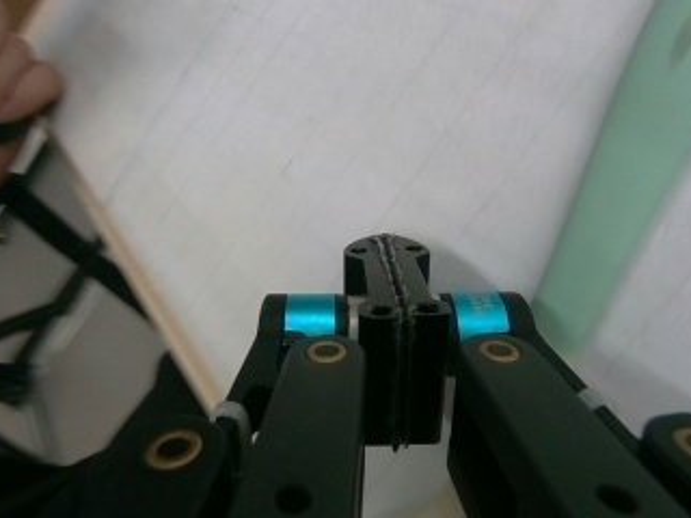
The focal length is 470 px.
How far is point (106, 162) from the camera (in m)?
0.209
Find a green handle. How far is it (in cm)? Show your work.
Location: (655, 139)
Edges: (596, 142), (674, 179)
Size in pixels = sqrt((674 - 596)**2 + (179 - 142)**2) = 86 px
True size ~ 1.6 cm
Depth = focal length * true size / size in pixels = 470 * 1.6 / 86 = 8.7 cm
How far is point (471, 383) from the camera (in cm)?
6.4
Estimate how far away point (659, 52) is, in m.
0.093
